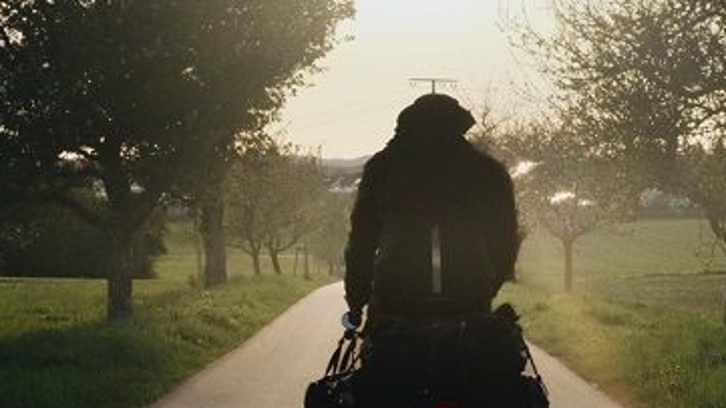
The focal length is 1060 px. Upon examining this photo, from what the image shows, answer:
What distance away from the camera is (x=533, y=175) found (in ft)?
151

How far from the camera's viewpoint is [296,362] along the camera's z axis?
17.6 meters

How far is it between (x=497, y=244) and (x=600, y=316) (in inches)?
828

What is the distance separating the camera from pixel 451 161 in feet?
16.4

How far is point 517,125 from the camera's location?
5634cm

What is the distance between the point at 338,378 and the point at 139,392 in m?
9.03

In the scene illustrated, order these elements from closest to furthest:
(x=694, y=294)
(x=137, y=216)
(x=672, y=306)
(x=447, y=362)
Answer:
(x=447, y=362) < (x=137, y=216) < (x=672, y=306) < (x=694, y=294)

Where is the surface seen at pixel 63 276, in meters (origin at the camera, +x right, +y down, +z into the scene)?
(-18.45, 4.57, 67.15)

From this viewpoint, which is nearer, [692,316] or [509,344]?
[509,344]

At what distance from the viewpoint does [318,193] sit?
7495cm

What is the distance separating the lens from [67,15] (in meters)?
21.3

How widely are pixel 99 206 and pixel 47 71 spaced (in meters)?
7.11

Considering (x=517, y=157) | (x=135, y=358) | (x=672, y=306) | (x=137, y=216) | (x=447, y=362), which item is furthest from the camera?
(x=517, y=157)

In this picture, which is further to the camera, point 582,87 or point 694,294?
point 694,294

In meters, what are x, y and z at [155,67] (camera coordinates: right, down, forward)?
(-4.11, -2.71, 21.85)

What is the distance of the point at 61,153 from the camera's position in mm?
22654

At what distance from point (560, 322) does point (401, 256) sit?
20.1m

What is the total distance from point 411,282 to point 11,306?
2910 centimetres

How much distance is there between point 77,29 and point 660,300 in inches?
1045

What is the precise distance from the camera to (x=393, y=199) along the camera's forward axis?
4.92 m

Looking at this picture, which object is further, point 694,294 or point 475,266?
point 694,294

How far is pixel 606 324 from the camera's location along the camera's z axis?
907 inches

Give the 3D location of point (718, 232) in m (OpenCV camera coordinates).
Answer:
(7.07, 0.55, 20.47)
